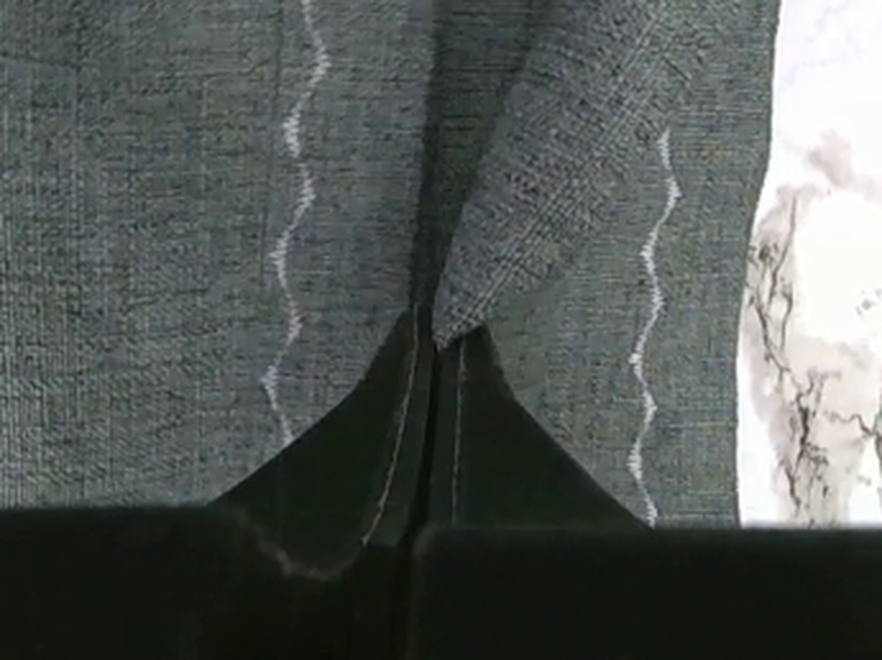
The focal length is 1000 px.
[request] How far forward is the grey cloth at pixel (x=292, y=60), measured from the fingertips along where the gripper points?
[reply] 4.2 centimetres ahead.
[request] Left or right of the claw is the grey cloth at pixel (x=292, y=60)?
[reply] My answer: left.
